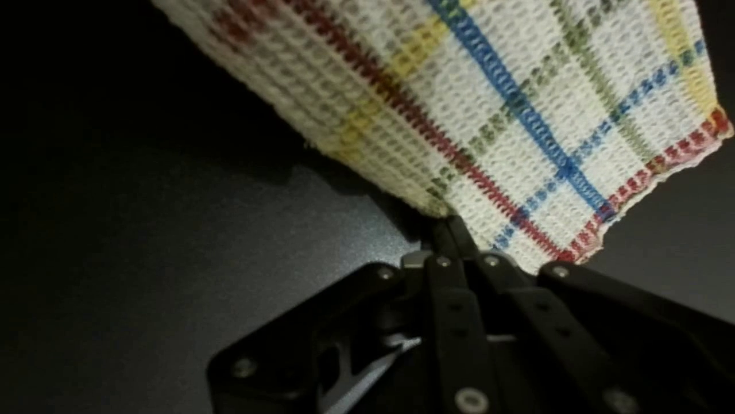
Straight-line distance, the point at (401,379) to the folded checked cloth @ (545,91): 11 cm.
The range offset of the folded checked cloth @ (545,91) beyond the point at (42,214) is 3 cm.
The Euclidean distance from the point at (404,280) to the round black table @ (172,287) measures 8 cm.
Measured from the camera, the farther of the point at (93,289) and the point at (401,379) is the point at (93,289).
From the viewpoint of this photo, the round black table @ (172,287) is 15 cm away.
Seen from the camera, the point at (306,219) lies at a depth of 15 cm.
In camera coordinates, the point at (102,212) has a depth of 12 cm.
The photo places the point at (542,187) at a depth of 17 cm.
